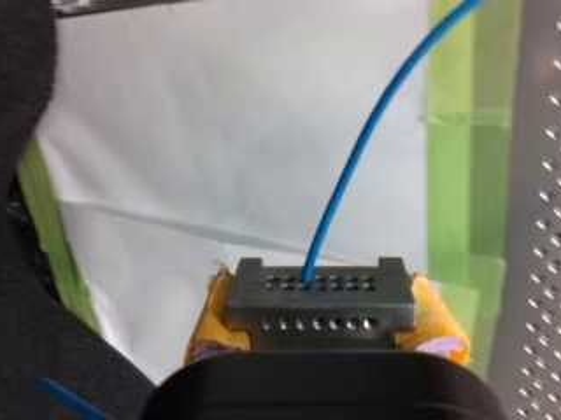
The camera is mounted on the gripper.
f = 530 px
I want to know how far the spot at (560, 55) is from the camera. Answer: 28.5 centimetres.
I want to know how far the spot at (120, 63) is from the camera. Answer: 43.3 centimetres.
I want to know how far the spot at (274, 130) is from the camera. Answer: 39.2 centimetres.
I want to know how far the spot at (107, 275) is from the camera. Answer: 55.9 centimetres.
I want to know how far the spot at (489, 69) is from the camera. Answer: 30.4 centimetres.
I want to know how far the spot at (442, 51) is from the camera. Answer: 31.2 centimetres.
